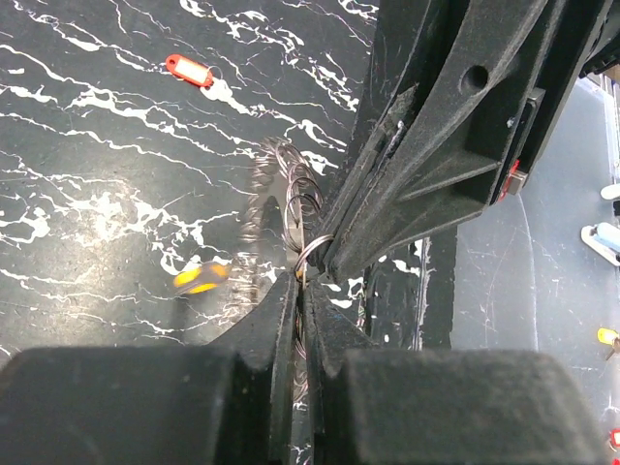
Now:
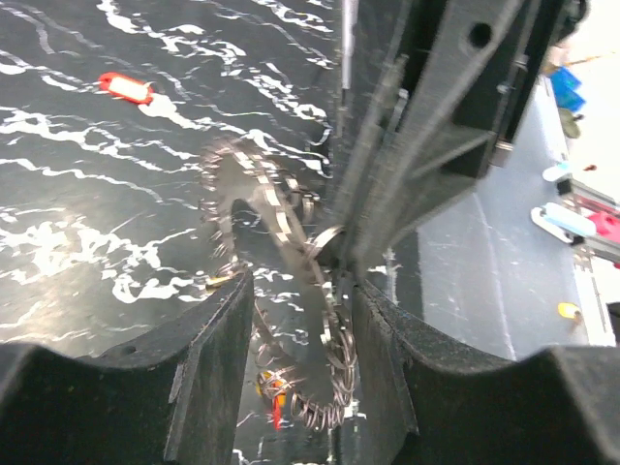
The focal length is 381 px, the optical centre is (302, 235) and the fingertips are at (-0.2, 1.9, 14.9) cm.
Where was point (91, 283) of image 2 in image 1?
[141, 252]
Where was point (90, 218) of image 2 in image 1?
[145, 192]
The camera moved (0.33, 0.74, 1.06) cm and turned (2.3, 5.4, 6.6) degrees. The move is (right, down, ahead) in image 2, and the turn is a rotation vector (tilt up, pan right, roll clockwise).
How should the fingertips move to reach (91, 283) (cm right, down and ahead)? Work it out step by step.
Match in image 1: (141, 252)
Lens distortion: small
Without the rotation = (141, 252) rotated by (-2.3, -5.4, -6.6) degrees = (100, 290)
Parallax in x = 100 − 91 = 9 px, too small to triangulate
Depth by eye ≈ 31.3 cm
Right of the camera ≈ -17.6 cm
Down from the camera ≈ 4.0 cm
Offset = (right, down, depth) − fingertips = (-17.6, 4.0, 31.3) − (-0.2, 1.9, 14.9) = (-17.4, 2.1, 16.4) cm
If I closed now, would that point be between the fingertips? no
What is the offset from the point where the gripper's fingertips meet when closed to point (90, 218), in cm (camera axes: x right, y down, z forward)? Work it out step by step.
Match in image 1: (145, 192)
Lens distortion: small
Without the rotation = (145, 192) rotated by (-2.3, -5.4, -6.6) degrees = (98, 227)
Parallax in y = 227 − 218 = 9 px, too small to triangulate
Depth by eye ≈ 32.8 cm
Right of the camera ≈ -18.5 cm
Down from the camera ≈ -1.5 cm
Offset = (right, down, depth) − fingertips = (-18.5, -1.5, 32.8) − (-0.2, 1.9, 14.9) = (-18.3, -3.4, 17.9) cm
If I closed now, would that point be between the fingertips? no
